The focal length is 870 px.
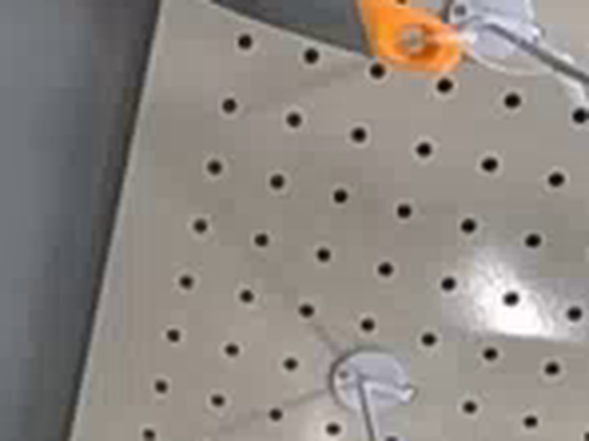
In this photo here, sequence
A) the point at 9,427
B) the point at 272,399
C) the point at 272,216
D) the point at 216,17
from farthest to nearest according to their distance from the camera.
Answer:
the point at 9,427 → the point at 272,399 → the point at 272,216 → the point at 216,17

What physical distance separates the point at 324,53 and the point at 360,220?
0.078m

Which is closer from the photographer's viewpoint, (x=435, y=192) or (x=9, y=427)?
(x=435, y=192)

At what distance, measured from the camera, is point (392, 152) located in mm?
396

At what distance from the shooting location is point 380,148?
0.395 m

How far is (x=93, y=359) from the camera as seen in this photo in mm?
423

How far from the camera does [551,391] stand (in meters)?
0.438

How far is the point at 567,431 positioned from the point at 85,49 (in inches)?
11.49

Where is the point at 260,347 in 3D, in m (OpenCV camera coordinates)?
(-0.018, 0.061, 0.424)

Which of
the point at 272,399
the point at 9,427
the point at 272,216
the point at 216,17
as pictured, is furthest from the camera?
the point at 9,427

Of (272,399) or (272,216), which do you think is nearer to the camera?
(272,216)

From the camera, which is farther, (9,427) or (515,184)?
(9,427)

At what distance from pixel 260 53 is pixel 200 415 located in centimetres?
18.3

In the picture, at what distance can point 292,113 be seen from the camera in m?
0.388

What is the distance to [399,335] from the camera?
0.425 m

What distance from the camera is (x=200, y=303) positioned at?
0.415 m

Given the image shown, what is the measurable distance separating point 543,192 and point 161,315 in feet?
0.591

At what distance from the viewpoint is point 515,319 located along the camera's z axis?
425 millimetres

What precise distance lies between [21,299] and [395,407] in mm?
196

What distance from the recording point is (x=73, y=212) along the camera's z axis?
1.406 ft

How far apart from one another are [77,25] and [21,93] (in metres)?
0.044

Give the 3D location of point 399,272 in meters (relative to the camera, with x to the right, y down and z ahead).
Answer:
(0.046, 0.023, 0.415)

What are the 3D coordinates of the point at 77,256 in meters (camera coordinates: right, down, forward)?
(-0.112, 0.019, 0.436)
